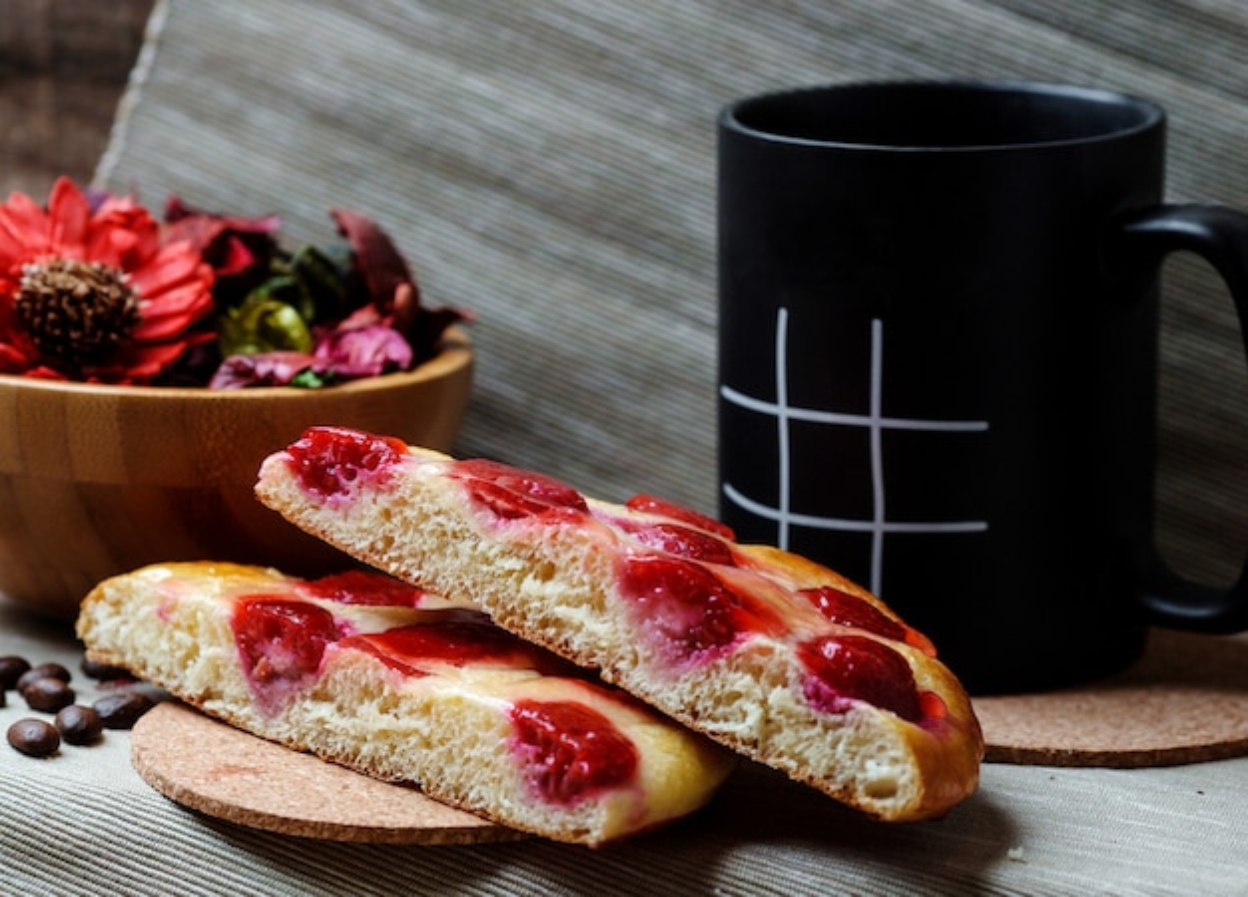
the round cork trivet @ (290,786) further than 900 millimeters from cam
Nope
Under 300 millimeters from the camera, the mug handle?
Nope
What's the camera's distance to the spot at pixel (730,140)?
It's about 502 millimeters away.
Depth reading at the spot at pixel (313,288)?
Close to 581 millimeters.
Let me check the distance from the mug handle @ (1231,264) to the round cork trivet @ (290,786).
I'd say 191 millimeters.
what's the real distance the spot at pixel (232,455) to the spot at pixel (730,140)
Looks like 116 millimeters.
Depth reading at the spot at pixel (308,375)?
Depth: 533 millimeters.
